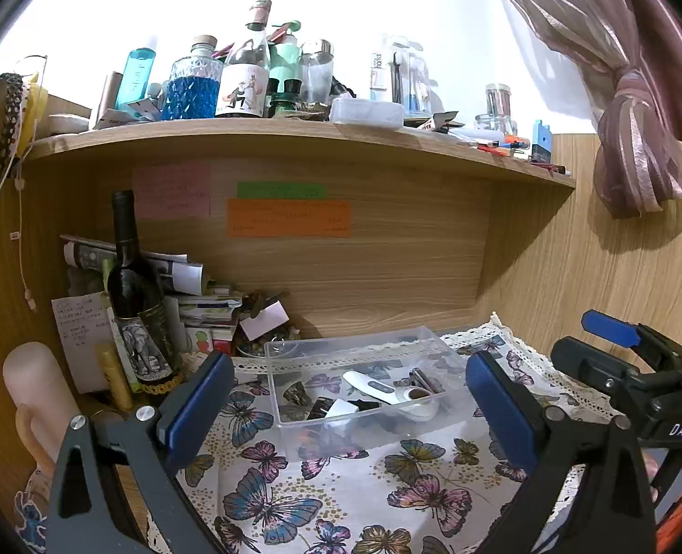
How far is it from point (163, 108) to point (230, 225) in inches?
9.40

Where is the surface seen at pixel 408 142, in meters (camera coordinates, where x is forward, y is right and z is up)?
(0.244, 0.064, 0.130)

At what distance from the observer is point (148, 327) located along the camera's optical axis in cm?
25.8

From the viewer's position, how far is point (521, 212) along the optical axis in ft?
1.504

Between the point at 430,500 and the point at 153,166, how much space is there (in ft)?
1.926

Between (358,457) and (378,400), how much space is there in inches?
4.27

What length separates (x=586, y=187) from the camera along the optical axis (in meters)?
0.304

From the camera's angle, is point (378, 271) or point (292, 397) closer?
point (292, 397)

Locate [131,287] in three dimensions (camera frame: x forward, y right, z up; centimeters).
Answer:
(24.6, -22.9, -1.2)

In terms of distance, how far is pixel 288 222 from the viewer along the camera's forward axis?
1.492 feet

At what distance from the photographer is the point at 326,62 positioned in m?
0.291

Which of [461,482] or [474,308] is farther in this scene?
[474,308]

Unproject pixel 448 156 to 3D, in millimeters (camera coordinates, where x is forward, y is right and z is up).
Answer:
(262, 112, 127)

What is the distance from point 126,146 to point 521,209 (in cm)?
62.6

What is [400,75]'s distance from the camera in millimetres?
377

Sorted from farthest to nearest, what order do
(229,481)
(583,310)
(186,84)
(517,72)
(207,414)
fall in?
(517,72) > (583,310) > (229,481) > (186,84) > (207,414)

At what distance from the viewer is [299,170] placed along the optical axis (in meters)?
0.432

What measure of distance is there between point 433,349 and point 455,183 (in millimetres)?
323

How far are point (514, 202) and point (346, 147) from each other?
0.390 meters

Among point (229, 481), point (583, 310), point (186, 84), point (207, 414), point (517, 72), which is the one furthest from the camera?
point (517, 72)

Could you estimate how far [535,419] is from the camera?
0.061 meters

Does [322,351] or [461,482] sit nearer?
[461,482]

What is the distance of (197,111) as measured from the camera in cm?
21.7
